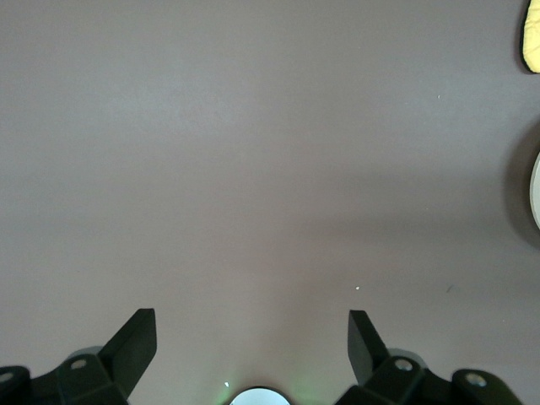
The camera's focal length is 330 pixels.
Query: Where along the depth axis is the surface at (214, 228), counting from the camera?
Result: 64.7 cm
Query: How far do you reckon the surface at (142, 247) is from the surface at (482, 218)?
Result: 67.5 cm
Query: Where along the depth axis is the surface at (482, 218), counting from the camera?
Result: 63.1 cm
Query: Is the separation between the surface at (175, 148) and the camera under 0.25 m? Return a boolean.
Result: False
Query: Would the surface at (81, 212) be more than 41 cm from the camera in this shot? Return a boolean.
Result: True
